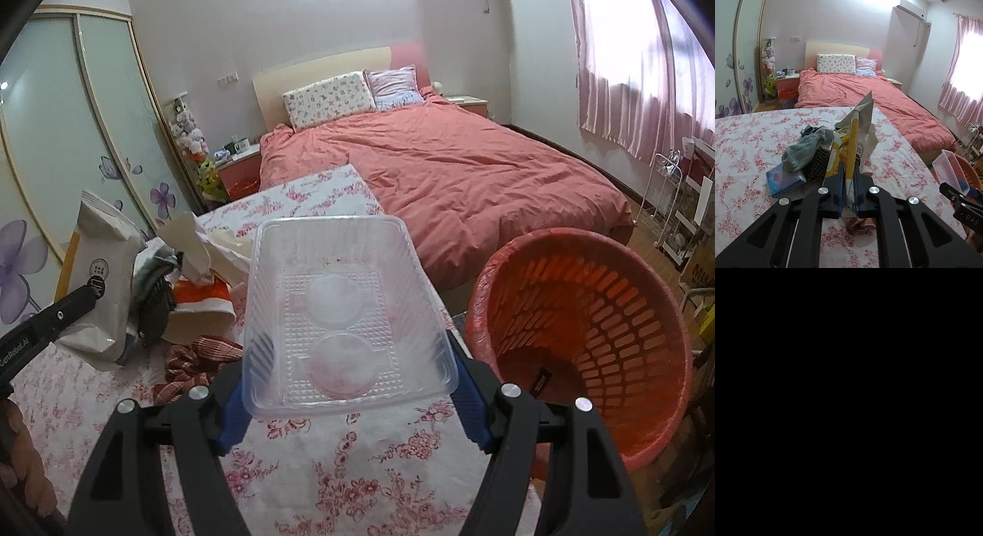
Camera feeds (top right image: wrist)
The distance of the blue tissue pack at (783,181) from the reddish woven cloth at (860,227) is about 14.0 cm.
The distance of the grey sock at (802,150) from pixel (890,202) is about 16.9 cm.
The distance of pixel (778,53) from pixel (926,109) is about 329.1 cm.
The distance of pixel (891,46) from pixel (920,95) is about 136.8 cm.
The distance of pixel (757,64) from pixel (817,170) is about 236.9 cm.
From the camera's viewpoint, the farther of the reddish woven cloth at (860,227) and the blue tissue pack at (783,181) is the blue tissue pack.
